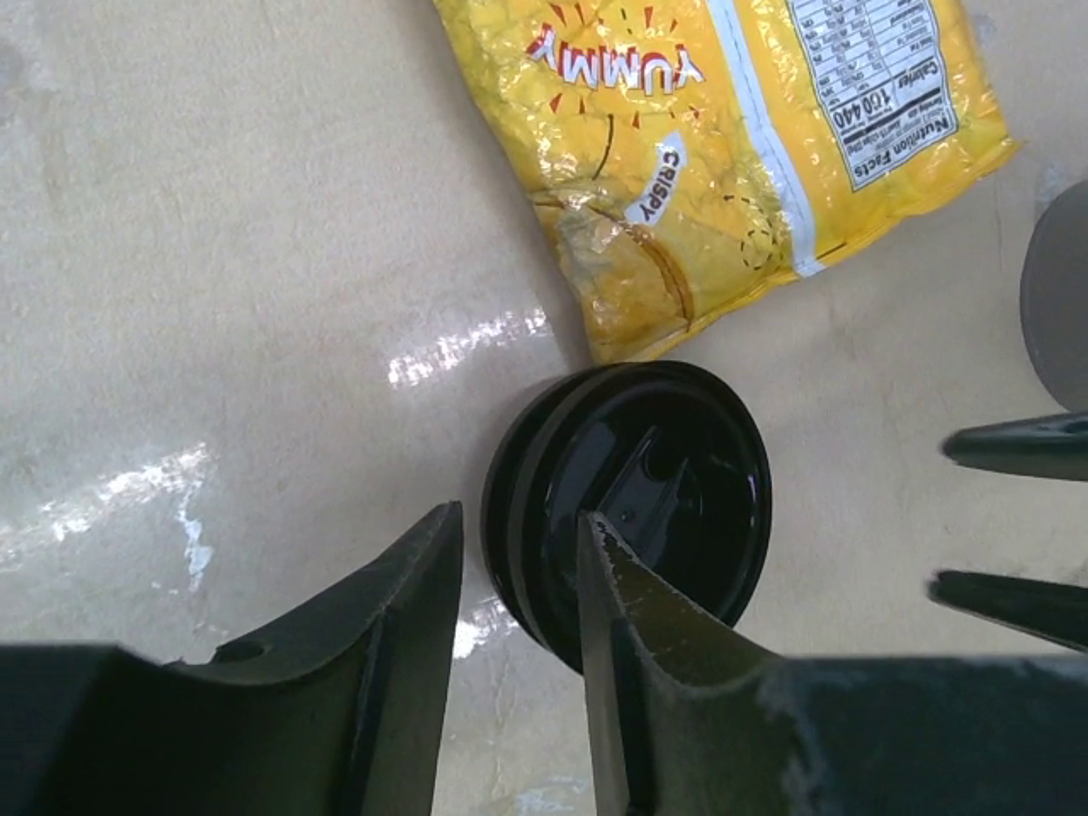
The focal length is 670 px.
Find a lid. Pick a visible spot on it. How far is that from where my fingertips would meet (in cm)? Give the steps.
Where the fingertips would meet: pixel (518, 523), depth ≈ 14.8 cm
Lid: pixel (680, 459), depth ≈ 19.9 cm
Ahead = object depth - fingertip depth = 19.9 - 14.8 = 5.1 cm
Right of the fingertips ≈ 4.6 cm
Down from the fingertips ≈ -1.0 cm
Total distance = √(ahead² + right² + down²) = √(5.1² + 4.6² + (-1.0)²) = 6.9 cm
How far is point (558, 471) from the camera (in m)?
0.17
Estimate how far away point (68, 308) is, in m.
0.17
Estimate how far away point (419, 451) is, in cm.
19.8
